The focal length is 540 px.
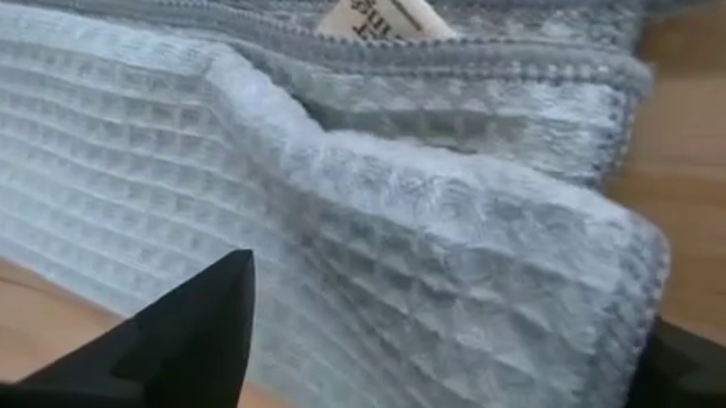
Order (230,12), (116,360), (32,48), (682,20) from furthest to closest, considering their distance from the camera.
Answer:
1. (32,48)
2. (230,12)
3. (682,20)
4. (116,360)

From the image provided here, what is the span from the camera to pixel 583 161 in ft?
0.277

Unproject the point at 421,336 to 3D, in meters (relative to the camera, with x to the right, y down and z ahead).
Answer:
(0.009, 0.020, 0.082)

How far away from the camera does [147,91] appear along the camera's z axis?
0.120 m

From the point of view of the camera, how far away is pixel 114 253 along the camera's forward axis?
14.2cm

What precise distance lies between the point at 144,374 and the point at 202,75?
0.071 metres

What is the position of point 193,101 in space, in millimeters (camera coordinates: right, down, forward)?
(-37, -23, 115)

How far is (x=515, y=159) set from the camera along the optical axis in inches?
3.49

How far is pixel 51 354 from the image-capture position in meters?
0.176

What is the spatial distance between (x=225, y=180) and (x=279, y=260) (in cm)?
2.2

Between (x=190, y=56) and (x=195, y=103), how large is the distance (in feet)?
0.033

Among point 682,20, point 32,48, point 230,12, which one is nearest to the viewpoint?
point 682,20

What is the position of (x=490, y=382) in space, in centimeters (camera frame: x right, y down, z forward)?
(1.7, 2.4, 7.5)

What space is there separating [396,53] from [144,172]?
72 millimetres

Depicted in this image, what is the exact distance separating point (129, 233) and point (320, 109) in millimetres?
68

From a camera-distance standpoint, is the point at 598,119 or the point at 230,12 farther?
the point at 230,12

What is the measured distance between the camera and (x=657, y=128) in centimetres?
8.9

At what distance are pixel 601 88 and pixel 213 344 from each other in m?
0.069

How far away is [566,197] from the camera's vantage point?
70mm

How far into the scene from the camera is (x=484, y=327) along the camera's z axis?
0.243 ft

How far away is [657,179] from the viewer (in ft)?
0.299

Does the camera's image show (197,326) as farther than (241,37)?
No

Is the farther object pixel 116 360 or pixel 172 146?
pixel 172 146
